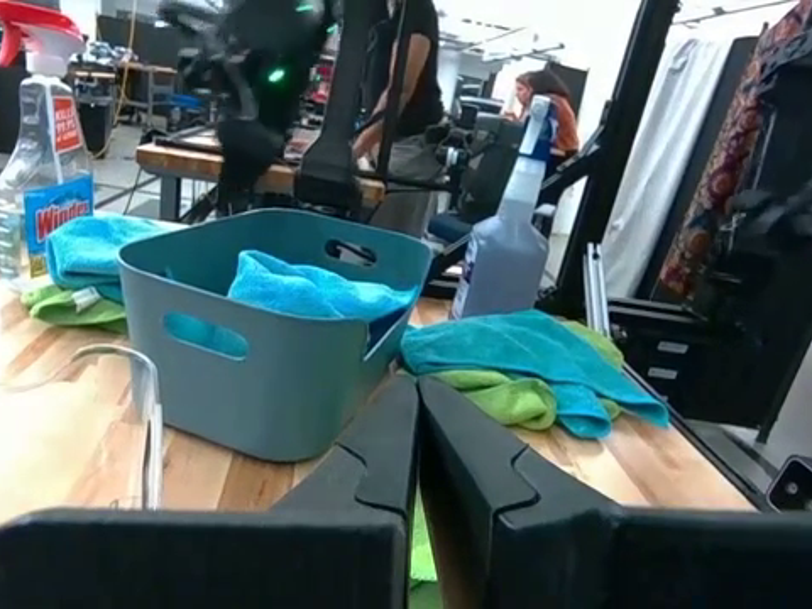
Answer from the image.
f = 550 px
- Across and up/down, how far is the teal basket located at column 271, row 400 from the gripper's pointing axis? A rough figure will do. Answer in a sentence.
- In the gripper's frame, pointing the fingers straight at the teal basket located at column 271, row 400 calls for a shift of 78 millimeters left and 130 millimeters down.
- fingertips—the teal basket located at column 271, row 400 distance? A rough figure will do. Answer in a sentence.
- The straight-line distance between the gripper tips and the teal basket is 277 millimeters.
